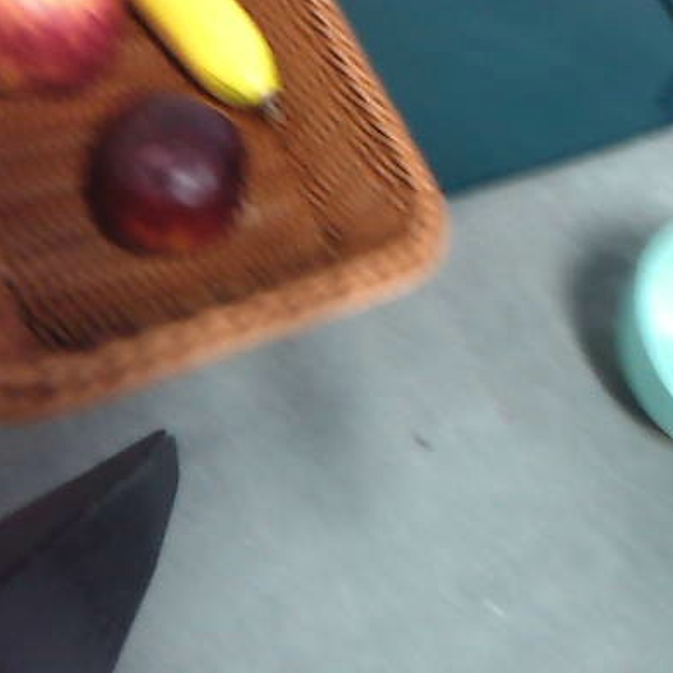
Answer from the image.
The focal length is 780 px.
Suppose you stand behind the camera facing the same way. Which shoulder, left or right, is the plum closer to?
left
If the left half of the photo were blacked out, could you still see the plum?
no
